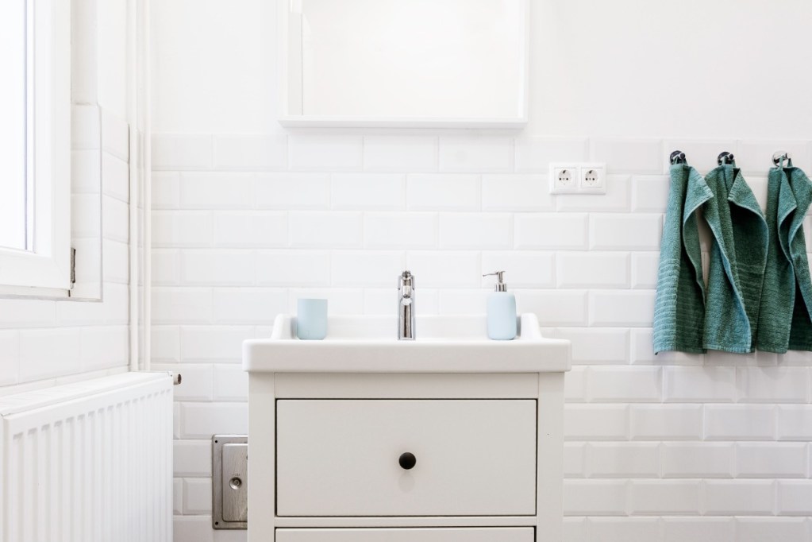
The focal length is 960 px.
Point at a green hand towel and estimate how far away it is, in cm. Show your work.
Pixel: (681, 266)
Opposite edges: (676, 350), (686, 164)
Size in pixels = √((686 - 676)² + (350 - 164)²) = 186 px
Actual size ≈ 45.4 cm
Depth = focal length · actual size / size in pixels = 960 · 45.4 / 186 = 234.3 cm
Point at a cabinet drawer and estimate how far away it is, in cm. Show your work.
Pixel: (393, 429)
Opposite edges: (276, 456), (534, 458)
Size in pixels = √((534 - 276)² + (458 - 456)²) = 258 px
Actual size ≈ 52.0 cm
Depth = focal length · actual size / size in pixels = 960 · 52.0 / 258 = 193.5 cm
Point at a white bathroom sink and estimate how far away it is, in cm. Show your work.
Pixel: (406, 355)
Opposite edges: (243, 348), (569, 346)
Size in pixels = √((569 - 243)² + (348 - 346)²) = 326 px
Actual size ≈ 65.5 cm
Depth = focal length · actual size / size in pixels = 960 · 65.5 / 326 = 192.9 cm
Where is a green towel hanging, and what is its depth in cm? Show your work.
Pixel: (733, 262)
Opposite edges: (733, 164), (733, 350)
Size in pixels = 350 - 164 = 186 px
Actual size ≈ 45.8 cm
Depth = focal length · actual size / size in pixels = 960 · 45.8 / 186 = 236.4 cm
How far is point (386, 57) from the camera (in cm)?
239.0
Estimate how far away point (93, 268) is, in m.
2.15
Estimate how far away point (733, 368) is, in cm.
240.3
